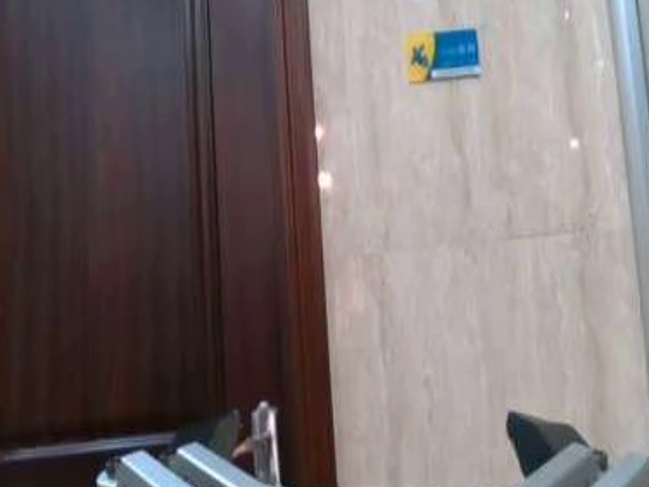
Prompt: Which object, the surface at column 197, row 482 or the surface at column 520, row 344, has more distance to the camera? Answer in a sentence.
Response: Of the two, the surface at column 197, row 482 and the surface at column 520, row 344, the farther is the surface at column 520, row 344.

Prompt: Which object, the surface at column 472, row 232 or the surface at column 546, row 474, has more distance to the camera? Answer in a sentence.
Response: Of the two, the surface at column 472, row 232 and the surface at column 546, row 474, the farther is the surface at column 472, row 232.

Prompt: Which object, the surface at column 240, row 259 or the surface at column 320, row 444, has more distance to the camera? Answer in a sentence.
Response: Of the two, the surface at column 240, row 259 and the surface at column 320, row 444, the farther is the surface at column 240, row 259.

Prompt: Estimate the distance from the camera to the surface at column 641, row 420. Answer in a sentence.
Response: The distance between the lens and the surface at column 641, row 420 is 0.834 m.

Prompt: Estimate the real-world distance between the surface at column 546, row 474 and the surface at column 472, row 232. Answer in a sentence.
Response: Between the surface at column 546, row 474 and the surface at column 472, row 232, the distance is 0.752 m.

